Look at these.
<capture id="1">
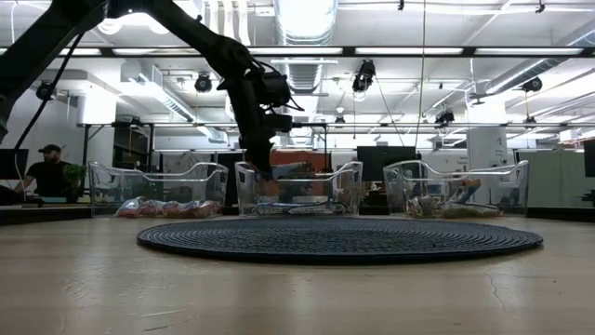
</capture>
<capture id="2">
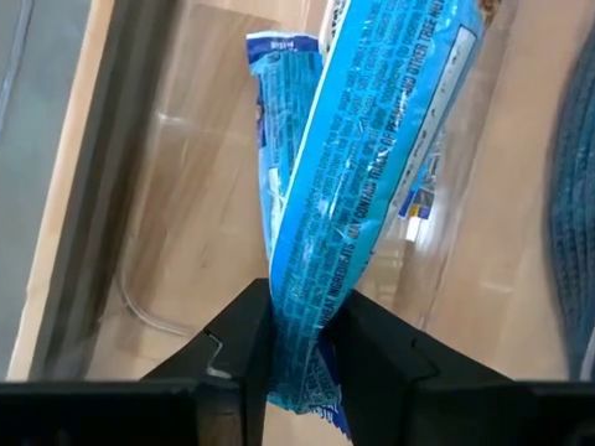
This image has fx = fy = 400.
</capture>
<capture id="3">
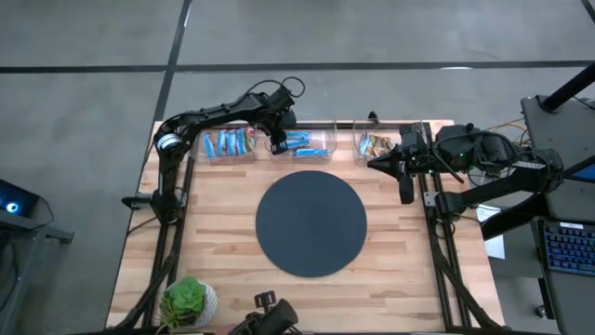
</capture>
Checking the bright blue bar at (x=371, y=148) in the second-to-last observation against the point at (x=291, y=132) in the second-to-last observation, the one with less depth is the bright blue bar at (x=371, y=148) in the second-to-last observation.
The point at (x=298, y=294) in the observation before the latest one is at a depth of 8.6 cm.
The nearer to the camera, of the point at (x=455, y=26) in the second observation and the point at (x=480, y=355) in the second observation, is the point at (x=455, y=26) in the second observation.
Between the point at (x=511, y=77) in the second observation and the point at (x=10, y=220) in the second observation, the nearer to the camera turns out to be the point at (x=511, y=77) in the second observation.
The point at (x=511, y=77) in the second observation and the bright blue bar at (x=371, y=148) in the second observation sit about 14.4 cm from each other.
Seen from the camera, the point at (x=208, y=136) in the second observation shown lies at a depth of 18.6 cm.
